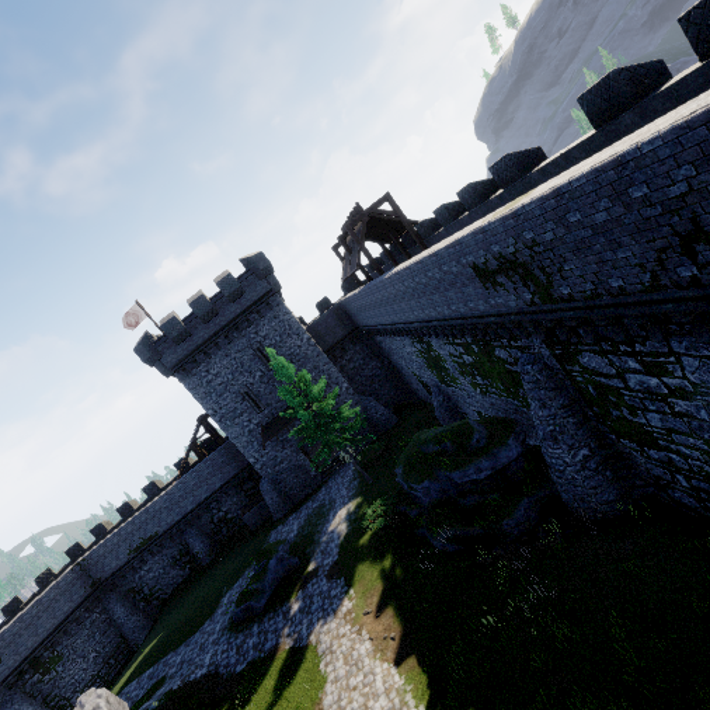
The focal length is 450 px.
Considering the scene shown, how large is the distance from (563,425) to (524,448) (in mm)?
4752

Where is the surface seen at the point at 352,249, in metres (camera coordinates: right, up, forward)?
(-0.19, 6.30, 27.24)

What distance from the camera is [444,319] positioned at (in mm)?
18127

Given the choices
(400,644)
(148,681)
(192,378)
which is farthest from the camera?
(192,378)

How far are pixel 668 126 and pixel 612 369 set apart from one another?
6971mm

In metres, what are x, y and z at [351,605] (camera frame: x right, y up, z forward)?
(-0.19, -10.99, 19.21)

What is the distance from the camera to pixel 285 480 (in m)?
35.0

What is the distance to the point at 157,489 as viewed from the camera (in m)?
40.6

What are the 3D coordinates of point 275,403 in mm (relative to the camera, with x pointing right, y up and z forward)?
(-6263, -3841, 34789)

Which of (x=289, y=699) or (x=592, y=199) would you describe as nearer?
(x=592, y=199)

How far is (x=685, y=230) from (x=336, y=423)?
22.1 metres

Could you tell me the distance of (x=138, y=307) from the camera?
38065 mm

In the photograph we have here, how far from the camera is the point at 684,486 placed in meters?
12.5

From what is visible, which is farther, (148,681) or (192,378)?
(192,378)

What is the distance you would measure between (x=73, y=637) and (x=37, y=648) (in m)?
2.51

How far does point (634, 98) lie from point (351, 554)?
21033 mm

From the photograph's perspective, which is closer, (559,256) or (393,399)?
(559,256)

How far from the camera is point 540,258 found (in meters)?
10.2

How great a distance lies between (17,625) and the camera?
104ft

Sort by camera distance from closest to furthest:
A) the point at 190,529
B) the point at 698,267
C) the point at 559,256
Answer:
the point at 698,267, the point at 559,256, the point at 190,529

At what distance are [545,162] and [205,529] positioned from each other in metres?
36.6

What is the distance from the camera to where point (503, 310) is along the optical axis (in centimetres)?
1330

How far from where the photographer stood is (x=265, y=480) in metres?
34.8
